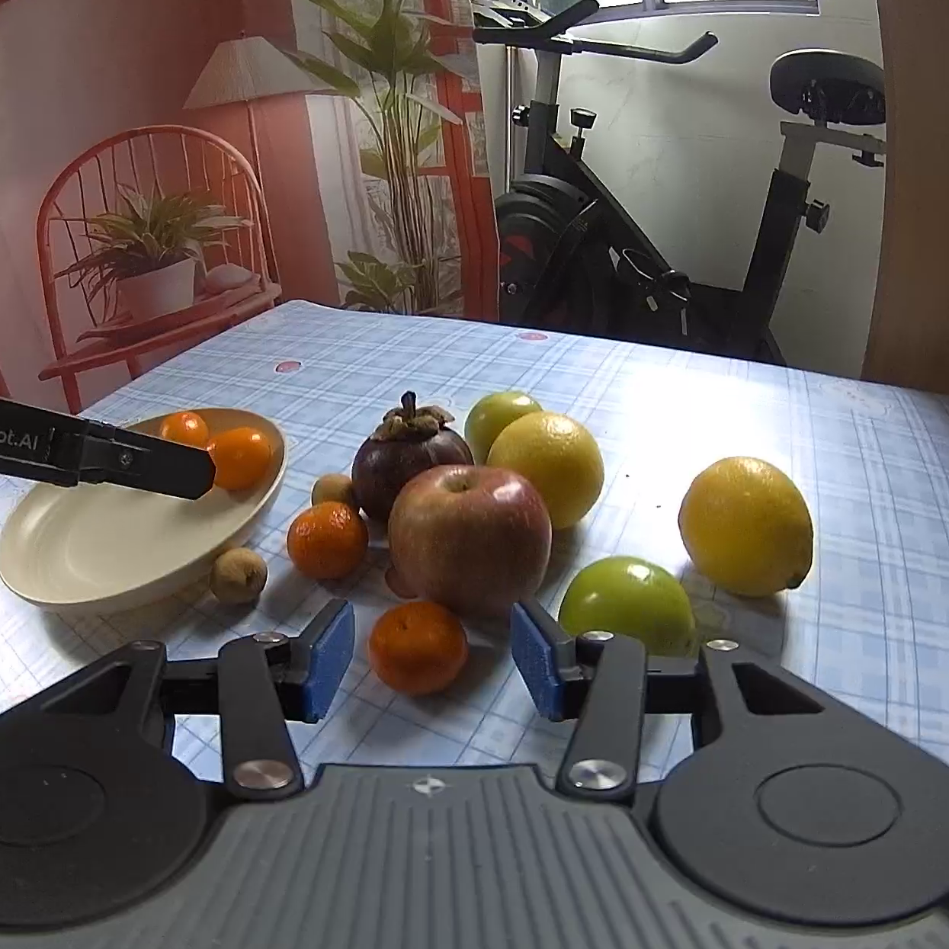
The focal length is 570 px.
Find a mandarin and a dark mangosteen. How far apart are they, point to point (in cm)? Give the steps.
Mandarin: at (328, 538), depth: about 25.1 cm
Dark mangosteen: at (412, 456), depth: about 25.9 cm
Gap across the image: about 5.2 cm
Depth gap = 25.9 - 25.1 = 0.8 cm
Total distance = sqrt(gap across the image^2 + depth gap^2) = sqrt(5.2^2 + 0.8^2) = 5.3 cm
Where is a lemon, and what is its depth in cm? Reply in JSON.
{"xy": [745, 524], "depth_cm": 19.8}
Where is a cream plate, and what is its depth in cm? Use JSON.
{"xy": [106, 538], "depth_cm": 30.9}
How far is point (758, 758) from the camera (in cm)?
5.3
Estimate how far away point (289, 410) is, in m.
0.429
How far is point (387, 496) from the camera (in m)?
0.261
